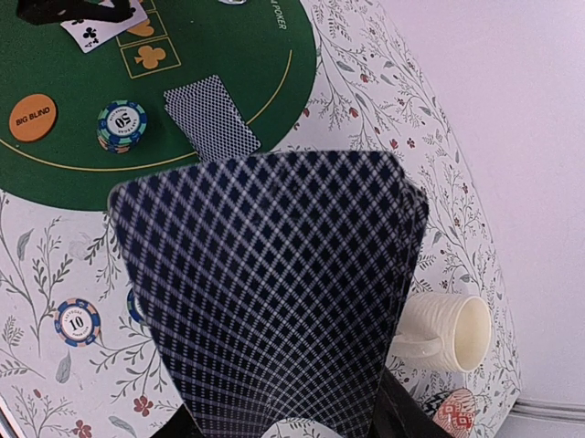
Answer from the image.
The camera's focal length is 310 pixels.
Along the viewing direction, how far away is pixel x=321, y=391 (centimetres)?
Approximately 7.8 centimetres.

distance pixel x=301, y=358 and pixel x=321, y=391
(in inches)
0.6 inches or so.

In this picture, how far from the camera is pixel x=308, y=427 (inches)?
Estimated at 10.7 inches.

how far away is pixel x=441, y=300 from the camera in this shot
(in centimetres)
31.6 centimetres.

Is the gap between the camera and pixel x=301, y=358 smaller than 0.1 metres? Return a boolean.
true

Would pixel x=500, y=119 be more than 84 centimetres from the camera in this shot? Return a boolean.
false

